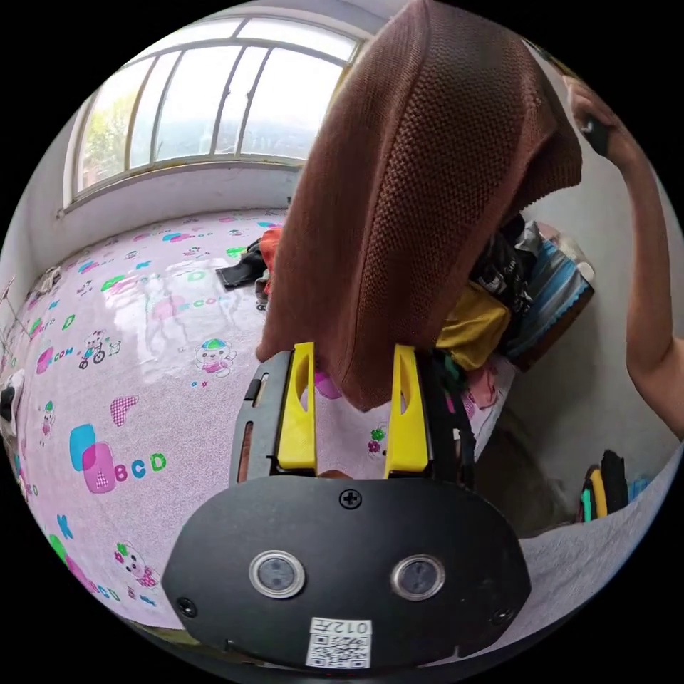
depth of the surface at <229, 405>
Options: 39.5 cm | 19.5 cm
39.5 cm
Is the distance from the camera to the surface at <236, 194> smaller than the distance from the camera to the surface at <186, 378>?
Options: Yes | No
No
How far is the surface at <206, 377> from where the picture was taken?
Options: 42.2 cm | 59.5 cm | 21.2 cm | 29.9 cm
42.2 cm
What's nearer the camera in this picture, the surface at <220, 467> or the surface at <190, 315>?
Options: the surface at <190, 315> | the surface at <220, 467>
the surface at <220, 467>
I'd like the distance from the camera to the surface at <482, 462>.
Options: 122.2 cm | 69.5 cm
122.2 cm
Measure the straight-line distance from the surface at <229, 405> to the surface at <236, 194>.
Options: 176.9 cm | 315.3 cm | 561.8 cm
176.9 cm
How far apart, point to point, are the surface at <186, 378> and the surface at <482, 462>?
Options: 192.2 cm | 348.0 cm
192.2 cm
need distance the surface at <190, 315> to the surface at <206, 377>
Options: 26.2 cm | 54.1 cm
26.2 cm
